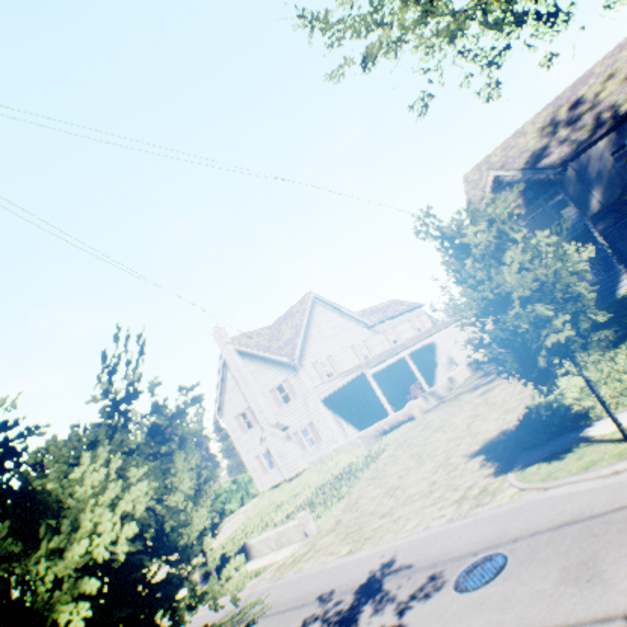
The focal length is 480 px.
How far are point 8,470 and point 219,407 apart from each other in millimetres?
37467

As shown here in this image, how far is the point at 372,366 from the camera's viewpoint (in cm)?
3062

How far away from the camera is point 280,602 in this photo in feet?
46.6

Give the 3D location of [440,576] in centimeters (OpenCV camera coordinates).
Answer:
(251, 513, 953)

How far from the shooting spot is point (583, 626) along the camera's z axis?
590 cm

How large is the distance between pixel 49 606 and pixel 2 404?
1697mm

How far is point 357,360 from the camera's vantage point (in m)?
38.4

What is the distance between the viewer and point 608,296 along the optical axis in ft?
76.2

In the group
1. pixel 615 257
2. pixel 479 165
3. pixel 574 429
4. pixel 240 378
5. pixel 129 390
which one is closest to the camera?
pixel 129 390

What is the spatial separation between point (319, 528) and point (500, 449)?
898 cm

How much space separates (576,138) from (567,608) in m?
24.4

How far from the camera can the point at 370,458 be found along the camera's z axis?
26.5 metres

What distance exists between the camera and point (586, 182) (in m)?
23.8

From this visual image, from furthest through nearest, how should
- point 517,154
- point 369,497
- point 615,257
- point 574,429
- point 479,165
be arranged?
point 479,165 → point 517,154 → point 615,257 → point 369,497 → point 574,429

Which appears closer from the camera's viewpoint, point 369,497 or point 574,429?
point 574,429

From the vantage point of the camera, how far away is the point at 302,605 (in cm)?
1281

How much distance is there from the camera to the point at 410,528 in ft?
44.0

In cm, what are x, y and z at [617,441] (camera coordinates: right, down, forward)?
(658, 276, 1021)

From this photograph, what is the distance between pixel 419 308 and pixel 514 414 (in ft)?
106

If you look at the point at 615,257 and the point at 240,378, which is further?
the point at 240,378

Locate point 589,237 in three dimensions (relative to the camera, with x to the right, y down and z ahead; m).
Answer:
(13.76, -3.78, 23.20)

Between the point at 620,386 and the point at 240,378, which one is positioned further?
the point at 240,378

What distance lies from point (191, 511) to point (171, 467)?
78.8 inches
